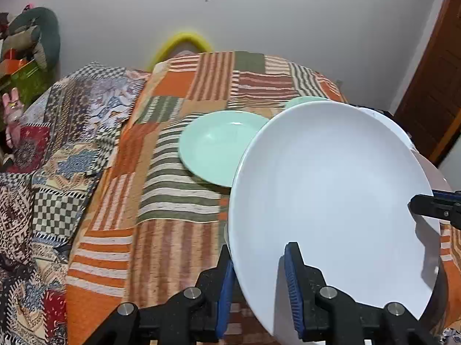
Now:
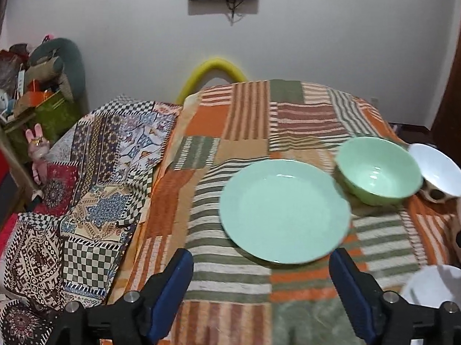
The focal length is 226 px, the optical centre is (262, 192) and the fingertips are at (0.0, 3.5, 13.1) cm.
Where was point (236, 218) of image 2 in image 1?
[192, 155]
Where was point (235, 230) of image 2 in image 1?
[192, 162]
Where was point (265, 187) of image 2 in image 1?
[220, 132]
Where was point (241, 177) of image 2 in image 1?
[198, 123]
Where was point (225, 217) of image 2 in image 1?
[183, 152]
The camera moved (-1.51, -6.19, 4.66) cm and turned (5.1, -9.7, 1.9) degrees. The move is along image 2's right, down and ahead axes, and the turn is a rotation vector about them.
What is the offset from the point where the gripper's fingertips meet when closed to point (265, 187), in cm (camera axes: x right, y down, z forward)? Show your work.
In image 1: (220, 132)
Lens distortion: too large to triangulate
Depth by eye ≈ 35.1 cm
Right of the camera = (x - centre x) × depth / focal length = (265 - 262) × 35.1 / 226 = 0.5 cm
Down from the camera = (y - centre y) × depth / focal length = (187 - 192) × 35.1 / 226 = -0.8 cm
From the fingertips = (right, down, depth) - fingertips = (0.5, -0.8, 35.1) - (0.0, 3.5, 13.1) = (0.5, -4.3, 22.0) cm
Between the fingers? no
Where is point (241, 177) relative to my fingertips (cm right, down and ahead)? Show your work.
In image 1: (198, 123)
Lens distortion: too large to triangulate
Depth by eye ≈ 34.9 cm
Right of the camera = (x - centre x) × depth / focal length = (241 - 262) × 34.9 / 226 = -3.2 cm
Down from the camera = (y - centre y) × depth / focal length = (177 - 192) × 34.9 / 226 = -2.3 cm
From the fingertips = (right, down, depth) - fingertips = (-3.2, -2.3, 34.9) - (0.0, 3.5, 13.1) = (-3.2, -5.8, 21.8) cm
Between the fingers? no
